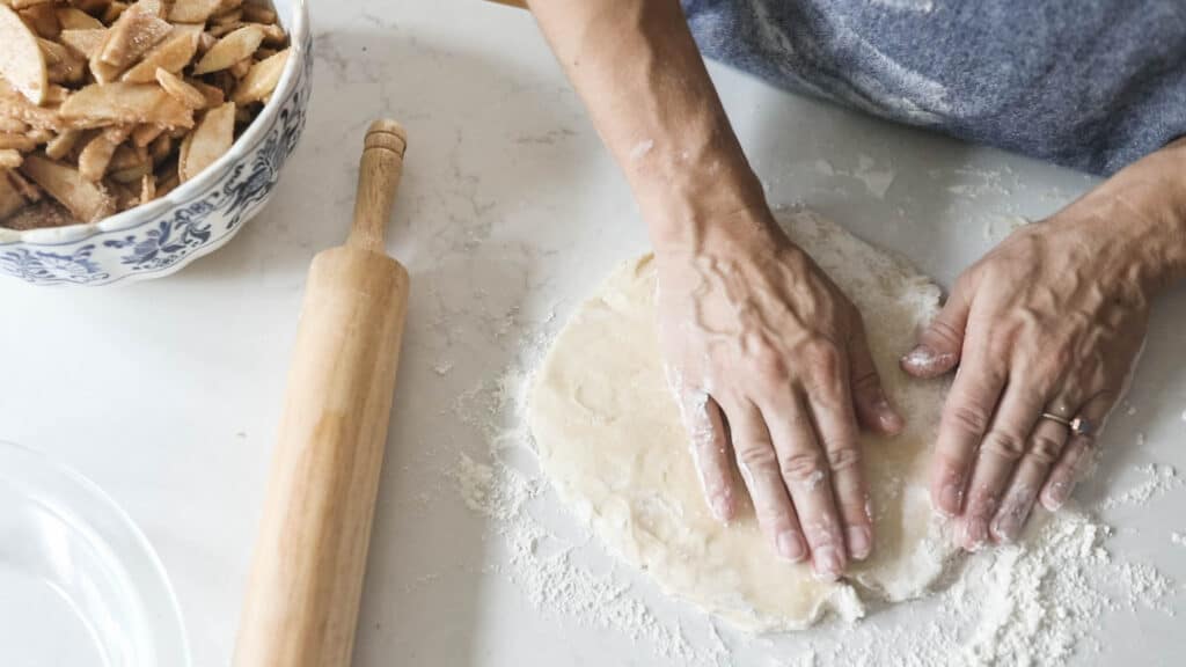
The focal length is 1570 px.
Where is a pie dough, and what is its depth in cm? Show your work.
Pixel: (656, 464)
Edges: (528, 415), (923, 478)
Apparent size = sqrt((923 - 528)^2 + (478 - 415)^2) = 400 px
True size: about 21.3 cm
Distance from the camera = focal length * true size / apparent size = 1570 * 21.3 / 400 = 83.6 cm
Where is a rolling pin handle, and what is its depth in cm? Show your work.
Pixel: (378, 184)
Edges: (364, 249), (389, 121)
Apparent size = sqrt((389 - 364)^2 + (249 - 121)^2) = 130 px
True size: about 7.4 cm
Distance from the camera = focal length * true size / apparent size = 1570 * 7.4 / 130 = 89.4 cm
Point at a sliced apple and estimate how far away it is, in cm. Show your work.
Pixel: (125, 105)
Edges: (61, 104), (192, 111)
Apparent size = sqrt((192 - 61)^2 + (111 - 104)^2) = 131 px
True size: about 6.7 cm
Distance from the camera = focal length * true size / apparent size = 1570 * 6.7 / 131 = 80.3 cm
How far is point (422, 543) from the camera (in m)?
0.830
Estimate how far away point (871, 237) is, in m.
0.916
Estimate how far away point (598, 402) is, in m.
0.852
